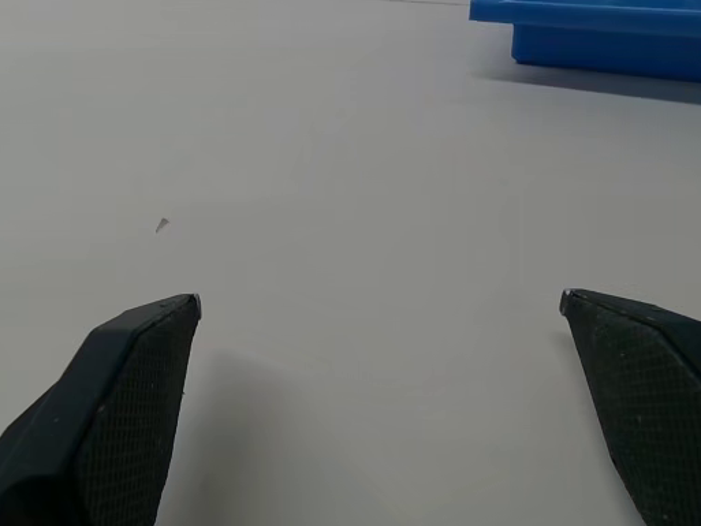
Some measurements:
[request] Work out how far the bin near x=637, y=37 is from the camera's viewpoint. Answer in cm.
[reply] I'd say 19.7 centimetres.
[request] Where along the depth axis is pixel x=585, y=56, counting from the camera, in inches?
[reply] 8.4 inches.
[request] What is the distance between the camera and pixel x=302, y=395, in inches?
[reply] The depth is 4.5 inches.
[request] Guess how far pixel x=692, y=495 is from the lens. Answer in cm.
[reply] That's 6.8 centimetres.
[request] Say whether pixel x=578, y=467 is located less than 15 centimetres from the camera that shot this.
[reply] yes
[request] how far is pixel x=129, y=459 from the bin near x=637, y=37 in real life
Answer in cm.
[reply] That's roughly 21.3 centimetres.
